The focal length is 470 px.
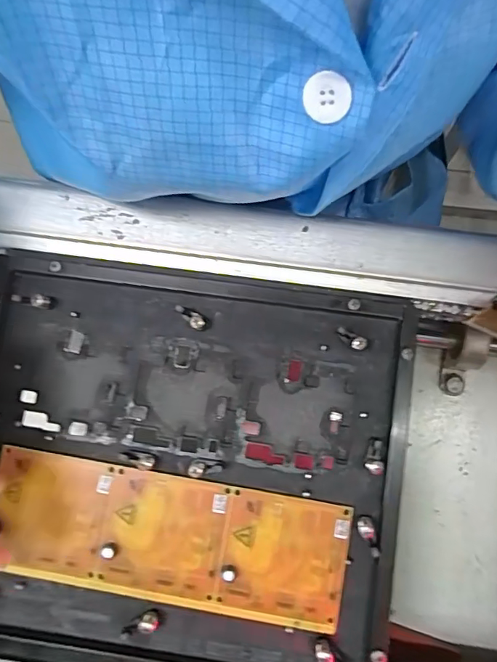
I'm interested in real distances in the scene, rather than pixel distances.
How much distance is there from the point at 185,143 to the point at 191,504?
0.665ft

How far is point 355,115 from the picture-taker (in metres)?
0.193

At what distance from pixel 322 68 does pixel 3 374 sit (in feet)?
0.842

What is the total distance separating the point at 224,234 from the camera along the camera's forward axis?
11.94 inches

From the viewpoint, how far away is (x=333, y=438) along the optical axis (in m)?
0.293

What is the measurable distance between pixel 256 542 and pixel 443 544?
0.602 feet

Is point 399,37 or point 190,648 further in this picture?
point 190,648

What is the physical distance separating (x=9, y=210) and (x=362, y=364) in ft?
0.818

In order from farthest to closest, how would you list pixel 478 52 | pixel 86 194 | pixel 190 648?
pixel 86 194 → pixel 190 648 → pixel 478 52

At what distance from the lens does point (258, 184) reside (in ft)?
0.778

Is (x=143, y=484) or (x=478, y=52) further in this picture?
(x=143, y=484)

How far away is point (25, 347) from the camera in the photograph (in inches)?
12.24

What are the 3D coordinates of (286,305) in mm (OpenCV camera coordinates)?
(25, -17, 301)

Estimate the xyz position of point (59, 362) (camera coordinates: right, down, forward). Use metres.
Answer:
(-0.121, 0.020, 0.311)

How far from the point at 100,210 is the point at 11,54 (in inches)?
5.10

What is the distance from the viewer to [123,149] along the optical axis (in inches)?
8.81

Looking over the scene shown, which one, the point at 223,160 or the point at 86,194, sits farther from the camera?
the point at 86,194

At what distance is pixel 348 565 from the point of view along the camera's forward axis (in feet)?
0.908

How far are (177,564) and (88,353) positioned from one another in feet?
0.462

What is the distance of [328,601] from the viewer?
27.4cm

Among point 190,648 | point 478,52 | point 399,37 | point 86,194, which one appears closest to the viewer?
point 399,37

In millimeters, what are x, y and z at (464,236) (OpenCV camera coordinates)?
(140, -62, 297)

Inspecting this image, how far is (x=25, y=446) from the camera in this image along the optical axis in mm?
303
